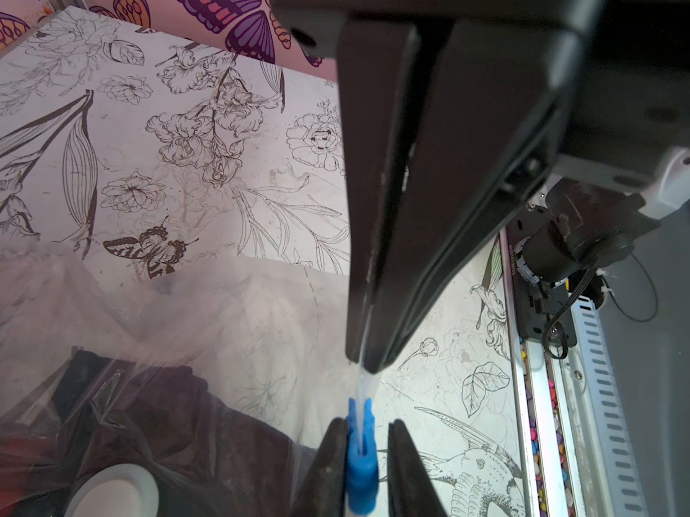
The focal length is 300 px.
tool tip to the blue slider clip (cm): 1.7
